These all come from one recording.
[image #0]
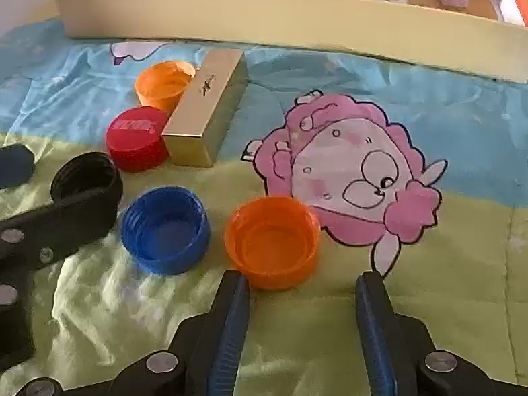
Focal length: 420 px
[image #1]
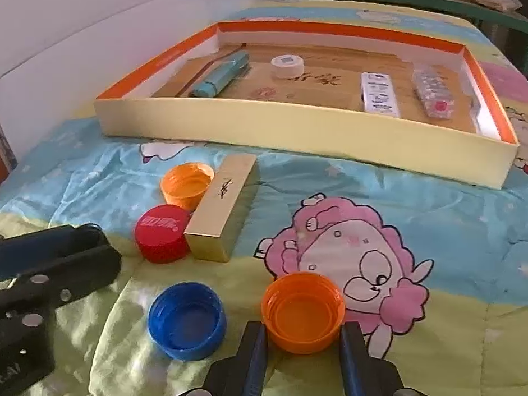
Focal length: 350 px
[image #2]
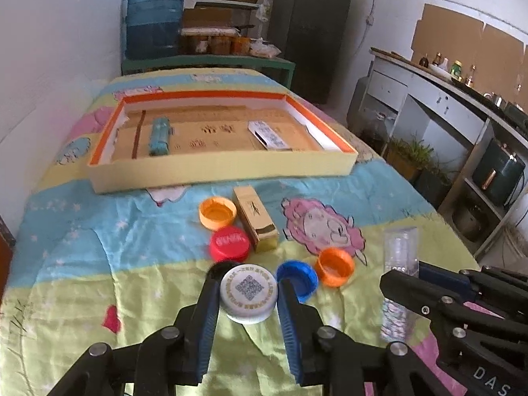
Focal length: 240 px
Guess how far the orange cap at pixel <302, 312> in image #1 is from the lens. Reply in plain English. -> Its depth is about 12.9 centimetres.
